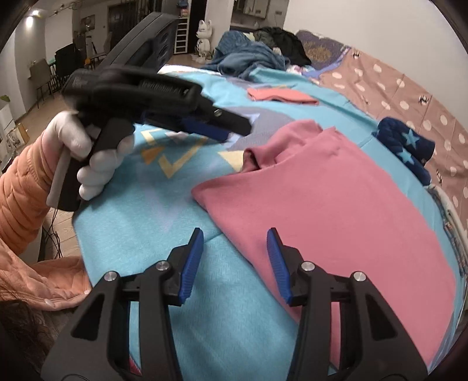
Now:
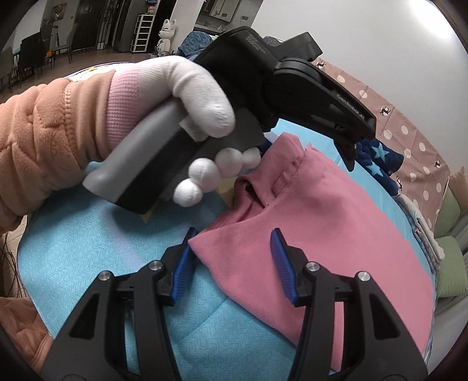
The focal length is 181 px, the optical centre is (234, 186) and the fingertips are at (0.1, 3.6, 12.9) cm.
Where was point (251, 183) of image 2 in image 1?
[254, 154]
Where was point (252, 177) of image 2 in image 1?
[256, 149]
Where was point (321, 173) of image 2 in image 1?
[335, 150]
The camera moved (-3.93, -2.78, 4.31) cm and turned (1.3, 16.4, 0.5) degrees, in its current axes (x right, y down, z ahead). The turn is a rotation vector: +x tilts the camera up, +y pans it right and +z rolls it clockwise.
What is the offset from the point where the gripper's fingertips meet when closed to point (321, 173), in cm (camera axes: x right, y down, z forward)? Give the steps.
In image 1: (335, 150)
Lens distortion: too large to triangulate
Depth by eye ~ 22.1 cm
Right of the camera ~ 11.6 cm
Down from the camera ~ -1.7 cm
From the fingertips = (right, down, depth) - fingertips = (11.6, -1.7, 22.1) - (0.1, 3.6, 12.9) = (11.5, -5.3, 9.2) cm
Between the fingers? no
